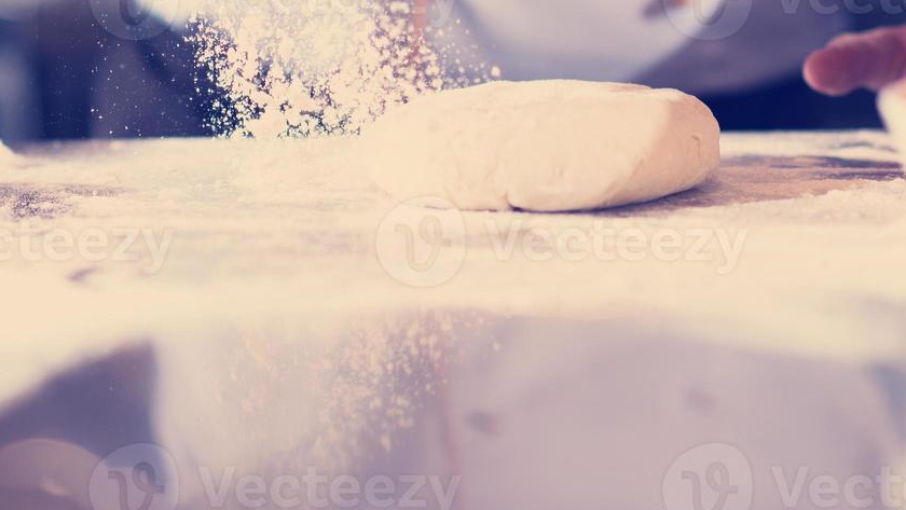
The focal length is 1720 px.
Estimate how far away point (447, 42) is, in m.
1.02
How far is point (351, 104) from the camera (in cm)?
96.3
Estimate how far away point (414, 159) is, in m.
0.70
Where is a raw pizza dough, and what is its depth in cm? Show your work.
Position in the image: (543, 145)
Edges: (365, 151), (716, 141)
Span in the image = sqrt((716 - 365)^2 + (151 - 141)^2) = 351 px
True span ≈ 14.3 cm
Depth = focal length * true span / span in the image = 1720 * 14.3 / 351 = 70.1 cm
